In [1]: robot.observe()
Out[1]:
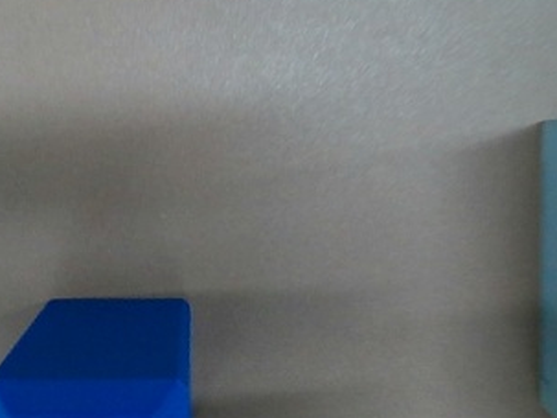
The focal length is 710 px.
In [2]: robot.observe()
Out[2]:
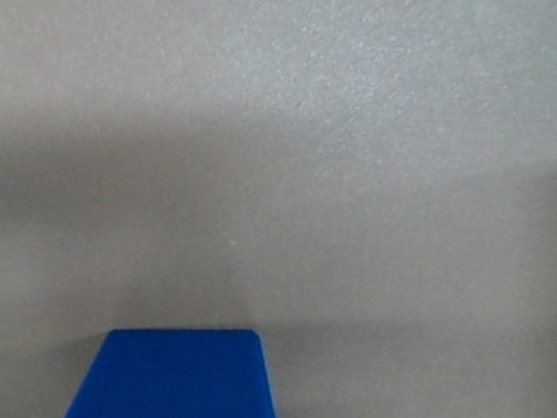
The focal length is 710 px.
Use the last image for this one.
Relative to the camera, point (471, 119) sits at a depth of 209 millimetres.
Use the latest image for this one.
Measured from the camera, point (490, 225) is 213 millimetres away.
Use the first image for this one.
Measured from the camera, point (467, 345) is 230 millimetres away.
